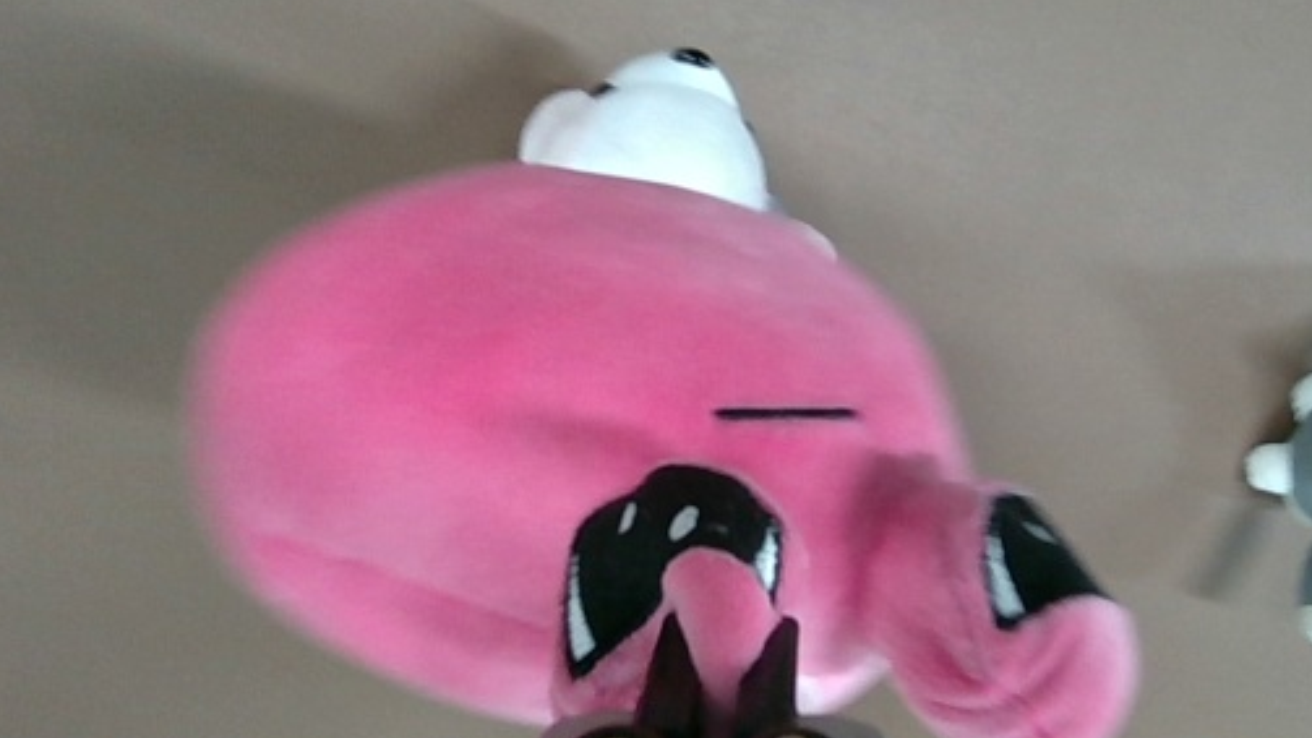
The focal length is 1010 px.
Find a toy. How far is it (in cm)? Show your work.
Pixel: (517, 410)
Edge pixels: (430, 692), (915, 330)
Apparent size = √((915 - 430)² + (692 - 330)²) = 605 px
Real size ≈ 13.3 cm
Distance from the camera = focal length × real size / apparent size = 1010 × 13.3 / 605 = 22.2 cm
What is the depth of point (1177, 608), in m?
0.847
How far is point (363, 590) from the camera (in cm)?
21.1
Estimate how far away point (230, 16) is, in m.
0.451
